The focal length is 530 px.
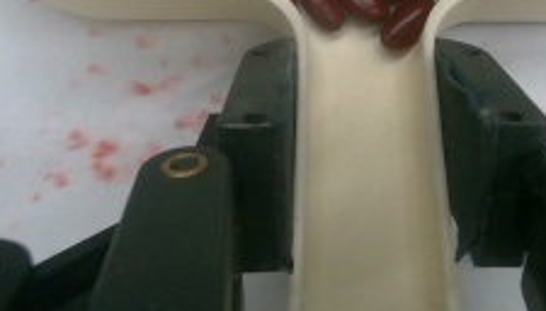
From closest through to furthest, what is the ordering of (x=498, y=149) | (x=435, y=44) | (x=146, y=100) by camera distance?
(x=498, y=149) < (x=435, y=44) < (x=146, y=100)

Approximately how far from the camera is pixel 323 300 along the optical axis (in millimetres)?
99

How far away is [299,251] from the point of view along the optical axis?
0.313 feet

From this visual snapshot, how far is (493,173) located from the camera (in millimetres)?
70

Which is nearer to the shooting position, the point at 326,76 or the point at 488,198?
the point at 488,198

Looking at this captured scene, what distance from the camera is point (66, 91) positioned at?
0.417ft

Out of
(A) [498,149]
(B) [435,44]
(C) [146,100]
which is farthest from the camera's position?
(C) [146,100]

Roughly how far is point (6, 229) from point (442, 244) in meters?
0.092

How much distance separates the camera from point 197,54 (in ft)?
0.408

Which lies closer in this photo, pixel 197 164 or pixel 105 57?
pixel 197 164

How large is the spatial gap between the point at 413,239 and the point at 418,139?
1.9cm

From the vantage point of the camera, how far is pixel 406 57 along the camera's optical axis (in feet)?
0.346

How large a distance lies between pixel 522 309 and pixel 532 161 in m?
0.048

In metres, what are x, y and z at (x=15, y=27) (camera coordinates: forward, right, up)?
(0.133, -0.061, 0.031)

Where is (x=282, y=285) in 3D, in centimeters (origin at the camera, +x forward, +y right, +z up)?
(10.2, 0.2, -2.5)

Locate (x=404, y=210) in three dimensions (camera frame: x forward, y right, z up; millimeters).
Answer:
(100, 25, -10)

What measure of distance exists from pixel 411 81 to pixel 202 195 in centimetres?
5.8

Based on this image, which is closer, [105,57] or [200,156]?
[200,156]

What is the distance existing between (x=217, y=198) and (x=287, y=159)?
0.016 m

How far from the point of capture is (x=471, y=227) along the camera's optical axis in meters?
0.076

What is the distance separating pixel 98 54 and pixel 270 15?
0.048 metres

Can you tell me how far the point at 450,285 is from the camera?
93 millimetres

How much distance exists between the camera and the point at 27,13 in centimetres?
13.3
